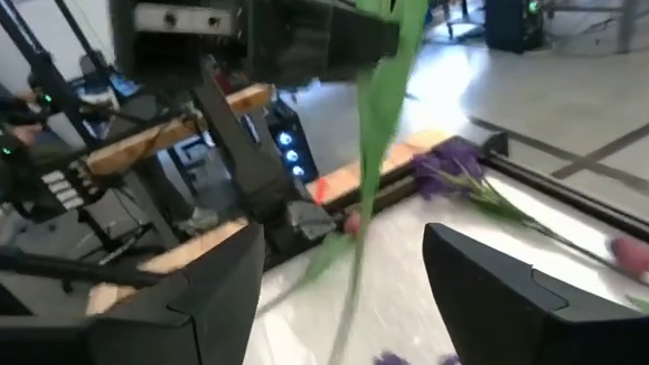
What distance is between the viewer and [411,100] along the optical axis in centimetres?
310.1

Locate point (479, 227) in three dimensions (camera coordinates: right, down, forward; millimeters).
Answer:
(222, 65, 524)

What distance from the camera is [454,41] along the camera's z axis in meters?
4.023

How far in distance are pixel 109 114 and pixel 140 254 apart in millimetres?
912

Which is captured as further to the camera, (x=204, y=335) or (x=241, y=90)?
(x=241, y=90)

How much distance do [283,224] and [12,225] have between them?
3.544 metres

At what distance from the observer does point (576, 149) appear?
193.5cm

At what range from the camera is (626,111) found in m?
2.079

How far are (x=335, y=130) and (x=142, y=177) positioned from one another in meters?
1.749

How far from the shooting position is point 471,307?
3.24 inches

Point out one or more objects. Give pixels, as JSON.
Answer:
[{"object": "green stem", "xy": [376, 117]}]

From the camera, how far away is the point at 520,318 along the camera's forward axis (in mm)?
66

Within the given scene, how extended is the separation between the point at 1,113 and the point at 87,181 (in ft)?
1.460

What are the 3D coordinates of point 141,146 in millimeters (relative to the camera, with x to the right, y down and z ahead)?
(-758, -151, 1489)

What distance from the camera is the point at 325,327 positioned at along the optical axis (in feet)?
1.510

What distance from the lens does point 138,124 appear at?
1.565 meters

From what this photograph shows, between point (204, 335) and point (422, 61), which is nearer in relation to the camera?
point (204, 335)

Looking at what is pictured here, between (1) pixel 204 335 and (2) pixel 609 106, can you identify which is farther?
(2) pixel 609 106
